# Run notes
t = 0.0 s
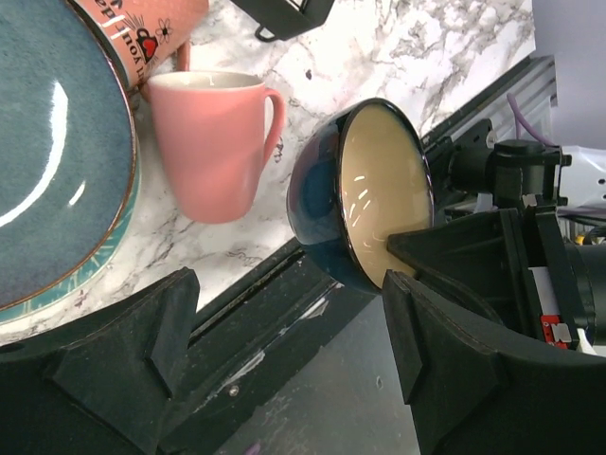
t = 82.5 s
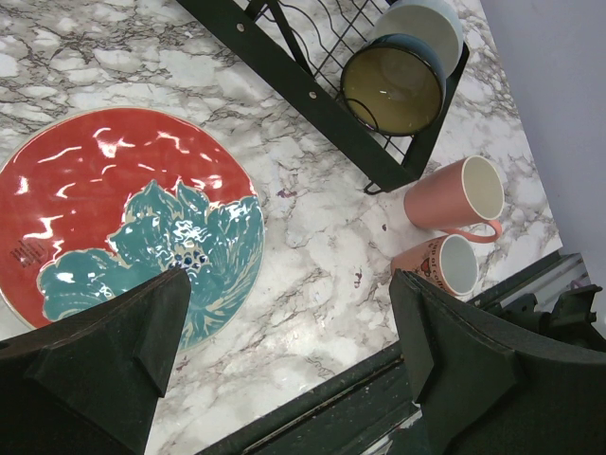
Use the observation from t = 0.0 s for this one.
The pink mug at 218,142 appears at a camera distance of 10 inches.
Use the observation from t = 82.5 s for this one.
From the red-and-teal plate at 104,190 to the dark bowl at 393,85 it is 14 inches.
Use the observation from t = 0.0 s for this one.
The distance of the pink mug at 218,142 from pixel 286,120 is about 5 inches.
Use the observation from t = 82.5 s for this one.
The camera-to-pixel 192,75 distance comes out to 15 inches.
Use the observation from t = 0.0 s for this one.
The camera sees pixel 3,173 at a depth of 9 inches.
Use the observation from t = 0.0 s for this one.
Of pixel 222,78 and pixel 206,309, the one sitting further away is pixel 206,309.
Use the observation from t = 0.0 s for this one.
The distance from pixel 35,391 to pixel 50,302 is 10 inches.
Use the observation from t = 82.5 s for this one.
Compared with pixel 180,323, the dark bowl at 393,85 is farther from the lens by 13 inches.
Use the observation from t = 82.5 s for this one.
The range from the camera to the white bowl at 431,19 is 17 inches.
